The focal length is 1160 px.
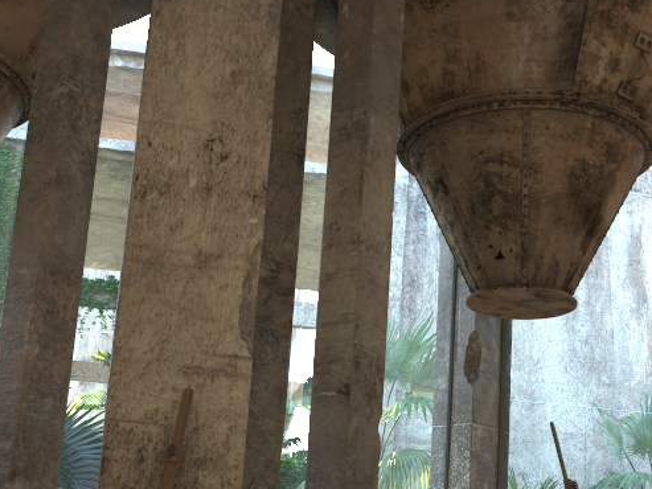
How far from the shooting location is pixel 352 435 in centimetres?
661

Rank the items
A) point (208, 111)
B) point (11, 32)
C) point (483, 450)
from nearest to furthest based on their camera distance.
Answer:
point (208, 111), point (11, 32), point (483, 450)

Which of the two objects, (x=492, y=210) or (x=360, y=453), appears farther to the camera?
(x=492, y=210)

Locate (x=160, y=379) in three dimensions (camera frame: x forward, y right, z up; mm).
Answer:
(5127, -736, -604)

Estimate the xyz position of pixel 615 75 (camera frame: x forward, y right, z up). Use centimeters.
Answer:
(834, 203, 117)

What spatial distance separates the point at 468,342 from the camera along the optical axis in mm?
11203

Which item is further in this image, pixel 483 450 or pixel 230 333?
pixel 483 450

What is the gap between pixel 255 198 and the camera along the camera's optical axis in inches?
215

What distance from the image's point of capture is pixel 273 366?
8.82 meters

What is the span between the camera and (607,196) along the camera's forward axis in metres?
8.57

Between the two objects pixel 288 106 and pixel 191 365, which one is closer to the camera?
pixel 191 365

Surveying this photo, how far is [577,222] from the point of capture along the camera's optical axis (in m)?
8.45

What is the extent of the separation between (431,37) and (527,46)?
71 centimetres

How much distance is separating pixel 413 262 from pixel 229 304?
1754 inches

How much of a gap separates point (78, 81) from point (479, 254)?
3.17 meters

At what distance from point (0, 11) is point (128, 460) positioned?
4.24 meters

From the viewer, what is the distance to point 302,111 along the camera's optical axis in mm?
9533

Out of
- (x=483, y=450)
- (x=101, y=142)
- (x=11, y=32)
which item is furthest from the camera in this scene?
(x=101, y=142)

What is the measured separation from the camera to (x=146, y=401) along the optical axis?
509 cm

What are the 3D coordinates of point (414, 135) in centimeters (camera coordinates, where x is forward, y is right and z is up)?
(888, 67, 81)

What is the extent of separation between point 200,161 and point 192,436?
130 cm

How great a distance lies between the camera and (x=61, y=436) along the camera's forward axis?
21.6ft

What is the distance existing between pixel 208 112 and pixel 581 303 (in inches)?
1868
